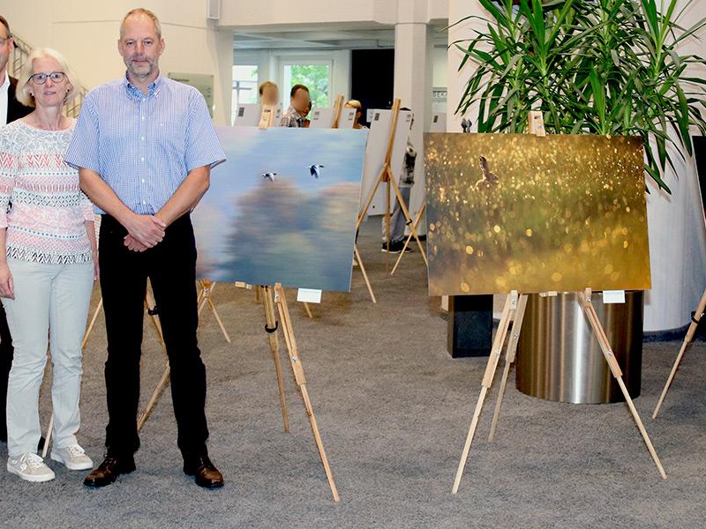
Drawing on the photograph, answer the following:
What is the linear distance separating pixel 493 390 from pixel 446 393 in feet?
0.83

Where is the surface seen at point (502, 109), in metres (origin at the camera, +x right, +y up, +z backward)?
(0.72, 0.74, -4.66)

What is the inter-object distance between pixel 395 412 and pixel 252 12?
11.6 meters

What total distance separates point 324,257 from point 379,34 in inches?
559

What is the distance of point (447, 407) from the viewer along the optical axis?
15.4 feet

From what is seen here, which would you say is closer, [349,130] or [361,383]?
[349,130]

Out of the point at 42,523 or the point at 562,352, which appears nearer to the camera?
the point at 42,523

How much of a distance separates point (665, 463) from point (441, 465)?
2.97 ft

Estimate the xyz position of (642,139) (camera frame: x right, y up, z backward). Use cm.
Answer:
(122, 53, -410)

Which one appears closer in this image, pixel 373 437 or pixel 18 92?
pixel 18 92

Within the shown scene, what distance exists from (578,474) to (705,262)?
10.6 feet

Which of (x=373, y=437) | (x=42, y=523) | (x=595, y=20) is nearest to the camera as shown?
(x=42, y=523)

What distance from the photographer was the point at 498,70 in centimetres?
451

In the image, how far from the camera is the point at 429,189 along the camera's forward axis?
3597mm

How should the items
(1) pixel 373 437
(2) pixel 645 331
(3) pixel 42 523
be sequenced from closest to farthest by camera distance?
(3) pixel 42 523
(1) pixel 373 437
(2) pixel 645 331

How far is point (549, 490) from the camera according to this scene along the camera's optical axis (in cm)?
357

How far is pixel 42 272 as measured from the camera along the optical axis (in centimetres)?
344

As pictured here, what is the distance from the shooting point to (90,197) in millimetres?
3322

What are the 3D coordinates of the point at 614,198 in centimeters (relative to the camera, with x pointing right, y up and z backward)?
(105, 26, -392)

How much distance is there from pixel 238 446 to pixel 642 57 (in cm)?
358

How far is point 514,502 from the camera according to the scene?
136 inches

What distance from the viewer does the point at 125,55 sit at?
3.33 m

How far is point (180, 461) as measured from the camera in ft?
12.6
